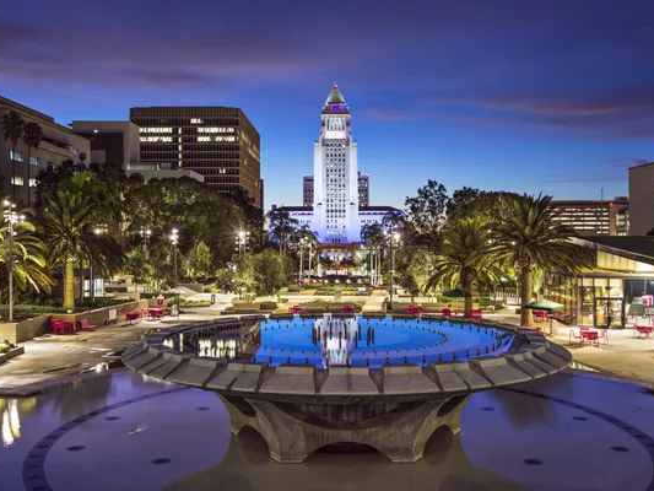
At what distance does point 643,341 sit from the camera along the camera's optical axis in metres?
32.3

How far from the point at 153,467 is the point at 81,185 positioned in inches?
2304

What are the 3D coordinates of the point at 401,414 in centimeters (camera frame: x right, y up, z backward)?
(171, -386, -1429)

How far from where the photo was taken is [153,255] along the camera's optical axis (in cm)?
6541

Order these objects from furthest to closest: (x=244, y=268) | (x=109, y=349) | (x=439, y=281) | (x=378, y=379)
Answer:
(x=244, y=268)
(x=439, y=281)
(x=109, y=349)
(x=378, y=379)

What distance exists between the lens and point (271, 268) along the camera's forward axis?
53419mm

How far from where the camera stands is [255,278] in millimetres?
52461

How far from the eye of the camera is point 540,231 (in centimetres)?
3365

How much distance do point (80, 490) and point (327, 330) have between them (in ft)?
30.9

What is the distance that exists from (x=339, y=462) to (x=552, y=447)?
5289 mm

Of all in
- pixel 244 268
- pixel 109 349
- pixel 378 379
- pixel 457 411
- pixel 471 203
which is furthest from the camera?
pixel 471 203

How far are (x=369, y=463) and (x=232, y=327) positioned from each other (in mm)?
8199

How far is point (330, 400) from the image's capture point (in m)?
12.8

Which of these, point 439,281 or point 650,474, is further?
point 439,281

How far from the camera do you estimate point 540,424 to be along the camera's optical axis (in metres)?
17.4

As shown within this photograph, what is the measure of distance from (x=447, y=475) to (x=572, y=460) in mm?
3086

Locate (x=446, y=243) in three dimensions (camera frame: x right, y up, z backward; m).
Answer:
(7.66, 0.12, -40.18)

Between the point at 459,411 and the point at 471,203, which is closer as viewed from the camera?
the point at 459,411

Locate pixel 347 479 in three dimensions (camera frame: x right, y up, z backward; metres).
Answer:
(0.45, -5.03, -13.46)

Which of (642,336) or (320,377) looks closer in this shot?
(320,377)

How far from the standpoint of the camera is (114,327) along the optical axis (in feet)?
129

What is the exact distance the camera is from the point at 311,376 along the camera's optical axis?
41.8ft

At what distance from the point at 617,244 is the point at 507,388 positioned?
21298 mm
